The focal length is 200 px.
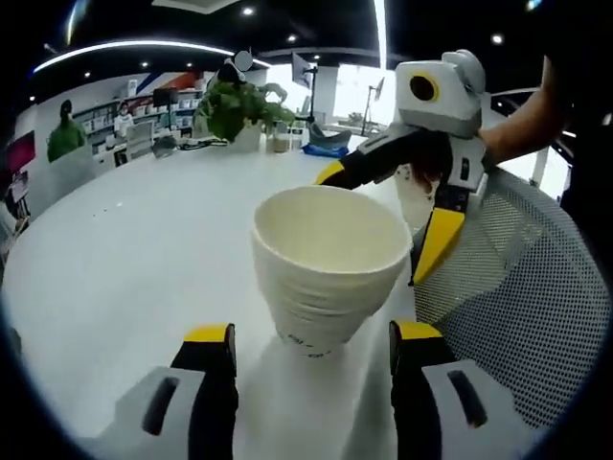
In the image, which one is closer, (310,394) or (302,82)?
(310,394)

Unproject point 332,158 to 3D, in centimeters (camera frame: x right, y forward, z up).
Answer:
(8.0, 71.1, 26.0)

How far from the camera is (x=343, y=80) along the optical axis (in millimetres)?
4124

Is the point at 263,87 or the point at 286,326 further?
the point at 263,87

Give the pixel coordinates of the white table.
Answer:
(124, 249)

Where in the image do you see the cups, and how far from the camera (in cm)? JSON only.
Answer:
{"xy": [329, 264], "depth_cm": 12.5}

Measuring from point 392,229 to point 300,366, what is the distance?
0.387 feet

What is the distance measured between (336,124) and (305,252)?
403.7 cm

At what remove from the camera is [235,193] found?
1.245 feet

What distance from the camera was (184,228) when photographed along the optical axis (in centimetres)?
26.3

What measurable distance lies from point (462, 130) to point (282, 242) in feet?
0.533

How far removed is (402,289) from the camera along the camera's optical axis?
0.203m

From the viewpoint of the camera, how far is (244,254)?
0.764 feet

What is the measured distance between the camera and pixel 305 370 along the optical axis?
4.93 inches

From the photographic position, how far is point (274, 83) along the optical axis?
0.620 m

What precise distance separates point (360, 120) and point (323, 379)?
14.089 ft

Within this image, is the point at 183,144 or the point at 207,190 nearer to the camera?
the point at 207,190

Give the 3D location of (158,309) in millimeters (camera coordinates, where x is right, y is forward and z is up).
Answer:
(-149, 145, -77)

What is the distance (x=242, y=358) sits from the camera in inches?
4.99
